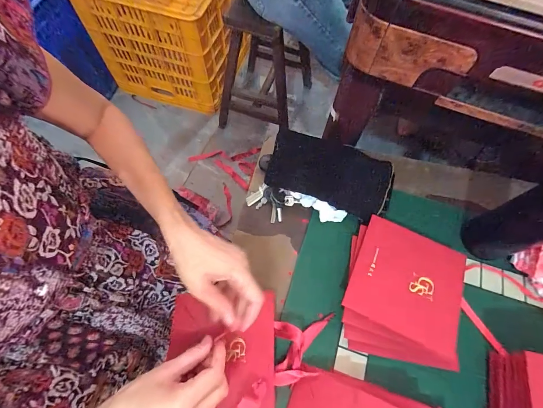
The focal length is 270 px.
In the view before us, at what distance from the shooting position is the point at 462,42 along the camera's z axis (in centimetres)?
28.5

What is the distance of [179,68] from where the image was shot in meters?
0.96

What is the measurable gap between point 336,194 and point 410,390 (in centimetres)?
27.4

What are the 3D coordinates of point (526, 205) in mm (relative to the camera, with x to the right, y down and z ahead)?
(311, 2, 331)

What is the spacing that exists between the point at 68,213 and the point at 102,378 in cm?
25.8

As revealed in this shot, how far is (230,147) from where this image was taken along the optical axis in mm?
1064

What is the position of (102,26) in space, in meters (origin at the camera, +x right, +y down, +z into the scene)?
(-0.569, -0.596, 0.914)

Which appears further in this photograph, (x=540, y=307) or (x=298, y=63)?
(x=298, y=63)

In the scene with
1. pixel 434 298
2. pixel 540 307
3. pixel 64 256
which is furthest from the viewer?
pixel 540 307

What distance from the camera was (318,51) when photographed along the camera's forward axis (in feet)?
2.47

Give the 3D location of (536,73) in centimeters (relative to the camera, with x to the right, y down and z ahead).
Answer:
(27.7, -13.6, 28.4)

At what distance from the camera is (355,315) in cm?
34.3

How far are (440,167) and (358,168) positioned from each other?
165 millimetres

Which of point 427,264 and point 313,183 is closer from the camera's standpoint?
point 427,264

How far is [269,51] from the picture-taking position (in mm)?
1068

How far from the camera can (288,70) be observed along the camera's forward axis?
3.635 ft

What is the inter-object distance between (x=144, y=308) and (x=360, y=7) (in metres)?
0.52

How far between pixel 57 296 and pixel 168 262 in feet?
0.50

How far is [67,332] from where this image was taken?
0.35m

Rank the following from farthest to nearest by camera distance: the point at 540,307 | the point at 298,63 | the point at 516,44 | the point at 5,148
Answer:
the point at 298,63 > the point at 540,307 > the point at 516,44 > the point at 5,148

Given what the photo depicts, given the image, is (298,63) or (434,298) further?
(298,63)

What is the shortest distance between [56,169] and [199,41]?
72.8cm

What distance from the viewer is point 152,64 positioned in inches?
38.89
